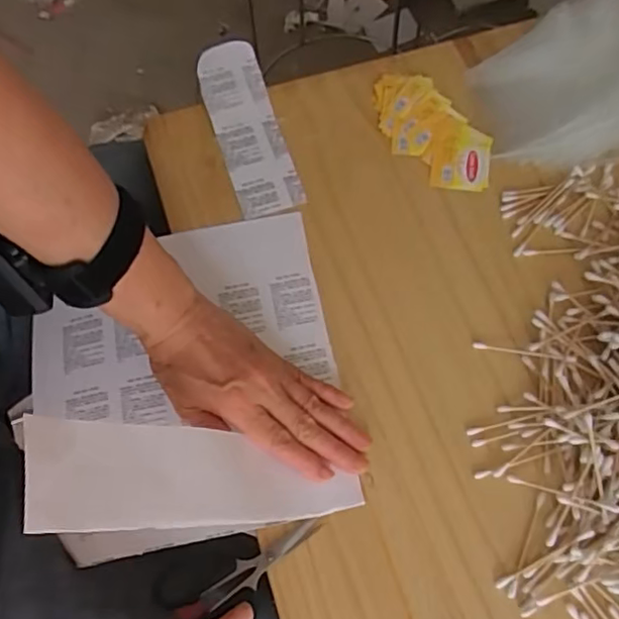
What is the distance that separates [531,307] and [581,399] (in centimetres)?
7.7

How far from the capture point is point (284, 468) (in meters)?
0.383

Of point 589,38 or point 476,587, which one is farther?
point 589,38

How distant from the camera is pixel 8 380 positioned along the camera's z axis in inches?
18.77

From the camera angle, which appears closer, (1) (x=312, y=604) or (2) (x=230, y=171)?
(1) (x=312, y=604)

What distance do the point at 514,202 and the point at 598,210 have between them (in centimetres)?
6.5

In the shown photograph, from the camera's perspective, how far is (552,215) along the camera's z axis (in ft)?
1.545

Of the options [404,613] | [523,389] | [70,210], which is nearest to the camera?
[70,210]

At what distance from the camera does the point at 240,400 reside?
38.3 cm

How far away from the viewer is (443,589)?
0.367m

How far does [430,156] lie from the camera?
0.499 m

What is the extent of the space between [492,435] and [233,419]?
17.8 centimetres

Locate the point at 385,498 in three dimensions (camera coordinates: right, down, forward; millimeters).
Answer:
(51, 128, 393)

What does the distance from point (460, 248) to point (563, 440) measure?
0.166 m

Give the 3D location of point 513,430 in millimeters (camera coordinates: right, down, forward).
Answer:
(141, 84, 404)

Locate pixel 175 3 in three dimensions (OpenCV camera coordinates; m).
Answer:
(-0.279, -0.635, 1.321)

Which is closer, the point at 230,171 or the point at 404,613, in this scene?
the point at 404,613

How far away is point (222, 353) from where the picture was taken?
389 millimetres

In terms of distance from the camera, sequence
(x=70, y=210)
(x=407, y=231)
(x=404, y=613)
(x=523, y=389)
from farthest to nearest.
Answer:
1. (x=407, y=231)
2. (x=523, y=389)
3. (x=404, y=613)
4. (x=70, y=210)

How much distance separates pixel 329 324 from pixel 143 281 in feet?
0.487

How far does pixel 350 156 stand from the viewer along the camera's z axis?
1.682 feet

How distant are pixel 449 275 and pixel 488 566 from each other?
214 mm

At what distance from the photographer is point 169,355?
0.394 meters
